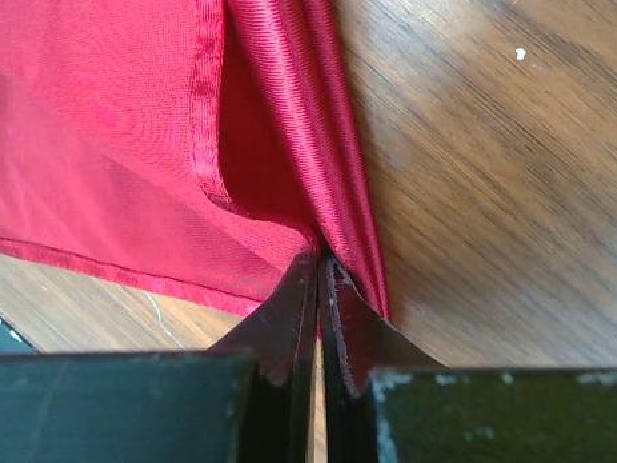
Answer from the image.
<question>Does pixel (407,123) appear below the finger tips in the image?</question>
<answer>No</answer>
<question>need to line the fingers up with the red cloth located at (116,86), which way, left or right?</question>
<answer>Left</answer>
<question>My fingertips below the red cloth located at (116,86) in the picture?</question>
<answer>Yes</answer>
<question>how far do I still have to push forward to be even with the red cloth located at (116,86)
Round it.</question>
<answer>4 cm</answer>
